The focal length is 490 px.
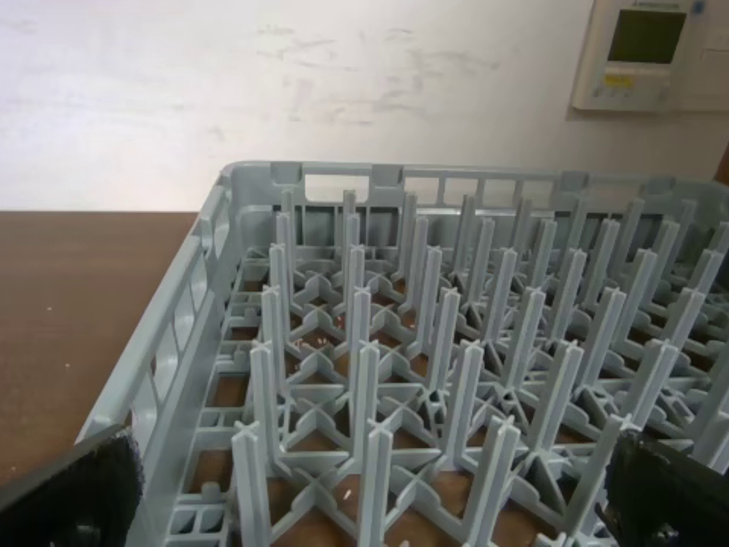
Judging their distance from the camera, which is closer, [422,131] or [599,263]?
[599,263]

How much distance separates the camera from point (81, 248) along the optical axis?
0.519m

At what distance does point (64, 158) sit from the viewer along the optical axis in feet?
1.851

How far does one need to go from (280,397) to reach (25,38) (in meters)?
0.471

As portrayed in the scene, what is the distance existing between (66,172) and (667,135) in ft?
2.462

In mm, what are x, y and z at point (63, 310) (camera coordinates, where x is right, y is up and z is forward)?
(-256, -32, 422)

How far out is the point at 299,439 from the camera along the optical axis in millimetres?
294

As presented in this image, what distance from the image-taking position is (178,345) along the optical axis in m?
0.264

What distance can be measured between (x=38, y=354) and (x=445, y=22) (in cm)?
50.4

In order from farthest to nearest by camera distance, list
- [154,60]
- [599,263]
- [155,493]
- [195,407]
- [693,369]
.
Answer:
[154,60], [599,263], [693,369], [195,407], [155,493]

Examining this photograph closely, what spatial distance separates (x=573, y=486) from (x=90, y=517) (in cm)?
26.7

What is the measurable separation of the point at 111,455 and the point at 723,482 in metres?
0.097

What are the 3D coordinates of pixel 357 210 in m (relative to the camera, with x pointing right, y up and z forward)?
(-0.007, 0.064, 0.504)

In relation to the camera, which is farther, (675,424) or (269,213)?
(269,213)

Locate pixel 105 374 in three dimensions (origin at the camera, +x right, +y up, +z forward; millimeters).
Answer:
(-187, -73, 358)

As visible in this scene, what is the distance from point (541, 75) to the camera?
578mm

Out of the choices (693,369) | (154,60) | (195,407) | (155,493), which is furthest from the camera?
(154,60)

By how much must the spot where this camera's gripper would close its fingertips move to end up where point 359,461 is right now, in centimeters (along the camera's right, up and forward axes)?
(-0.4, -7.2, 18.4)

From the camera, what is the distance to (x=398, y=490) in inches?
10.81

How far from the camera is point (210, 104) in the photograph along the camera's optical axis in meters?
0.553

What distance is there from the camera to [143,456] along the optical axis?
21.4 centimetres

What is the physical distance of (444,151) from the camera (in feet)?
2.000

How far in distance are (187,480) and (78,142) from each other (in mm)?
451

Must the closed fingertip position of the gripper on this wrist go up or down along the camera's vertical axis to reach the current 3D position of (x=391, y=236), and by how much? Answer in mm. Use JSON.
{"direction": "up", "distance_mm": 74}

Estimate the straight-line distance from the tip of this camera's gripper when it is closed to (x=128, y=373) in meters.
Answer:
0.150

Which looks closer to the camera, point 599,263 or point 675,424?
point 675,424

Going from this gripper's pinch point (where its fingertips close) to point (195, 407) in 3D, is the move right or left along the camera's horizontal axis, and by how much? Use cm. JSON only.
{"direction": "left", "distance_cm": 10.1}
